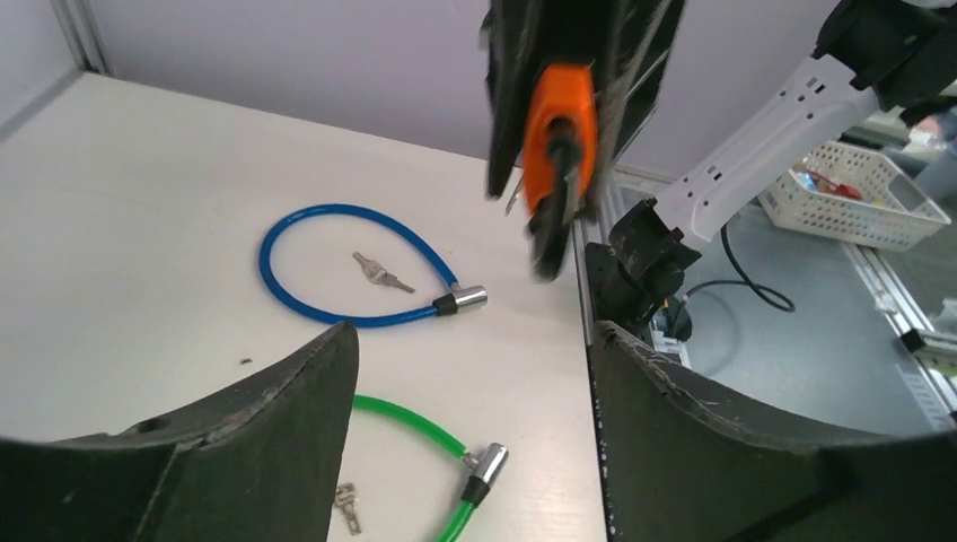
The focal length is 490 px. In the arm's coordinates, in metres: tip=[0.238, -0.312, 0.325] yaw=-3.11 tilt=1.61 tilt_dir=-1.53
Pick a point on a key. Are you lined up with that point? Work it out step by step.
Key: pixel (347, 491)
Where the gripper would land, going straight down: below the picture
Error right in the picture ≈ -0.044 m
Error up in the picture ≈ 0.049 m
Picture right, in the arm's axes = (cos(yaw), sin(yaw)) = (cos(-3.11), sin(-3.11)) = (-1.000, -0.032)
Picture up, in the arm's axes = (-sin(yaw), cos(yaw)) = (0.032, -1.000)
Move = error right × picture right + error up × picture up = -0.044 × (-1.000, -0.032) + 0.049 × (0.032, -1.000) = (0.046, -0.048) m
New position = tip + move = (0.238, -0.312) + (0.046, -0.048) = (0.284, -0.360) m
Distance to move = √(0.046² + (-0.048)²) = 0.066 m
Lined up (within 0.02 m)? 0.066 ≥ 0.02, so no
